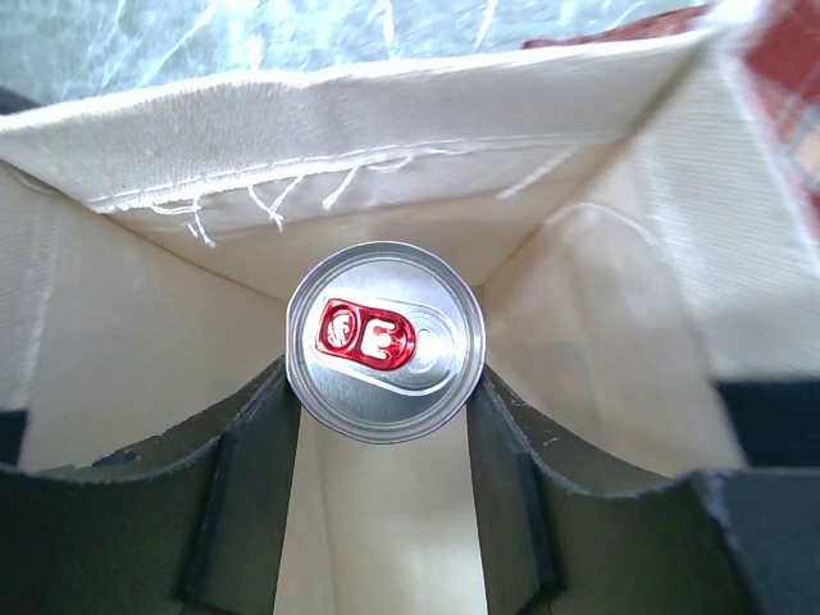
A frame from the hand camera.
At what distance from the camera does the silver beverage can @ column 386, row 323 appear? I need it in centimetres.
~12.7 cm.
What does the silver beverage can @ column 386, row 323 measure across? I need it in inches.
~2.0 in.
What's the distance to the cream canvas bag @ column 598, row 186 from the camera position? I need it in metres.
~0.124 m.
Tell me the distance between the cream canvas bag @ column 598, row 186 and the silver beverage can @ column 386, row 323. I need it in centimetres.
~6.3 cm.
